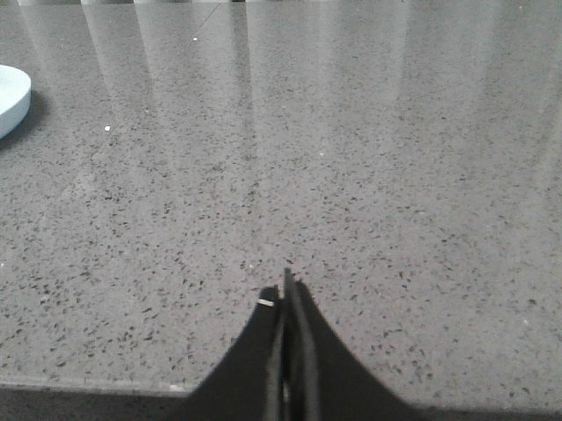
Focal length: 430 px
| depth to point 120,285 | 188 mm |
| range to point 161,351 | 161 mm |
| point 547,367 depth from viewpoint | 150 mm |
| depth to point 513,119 | 307 mm |
| straight-line distance point 513,119 to point 120,285 | 279 mm |
| point 553,192 distance from lens | 234 mm |
| estimated 3D distance, point 161,351 to point 553,192 | 213 mm |
| distance from camera to point 353,52 | 448 mm |
